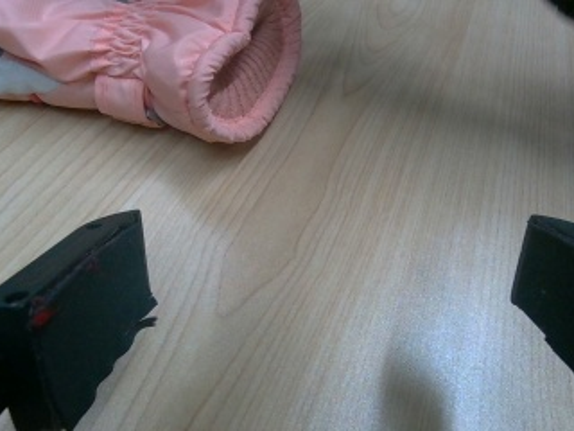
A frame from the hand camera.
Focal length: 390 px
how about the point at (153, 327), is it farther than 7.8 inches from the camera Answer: Nope
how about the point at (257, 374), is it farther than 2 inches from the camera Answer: Yep
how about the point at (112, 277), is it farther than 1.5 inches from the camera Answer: Yep
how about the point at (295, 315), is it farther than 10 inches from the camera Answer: Nope
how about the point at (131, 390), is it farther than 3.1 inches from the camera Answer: Yep
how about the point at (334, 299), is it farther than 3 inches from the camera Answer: Yep
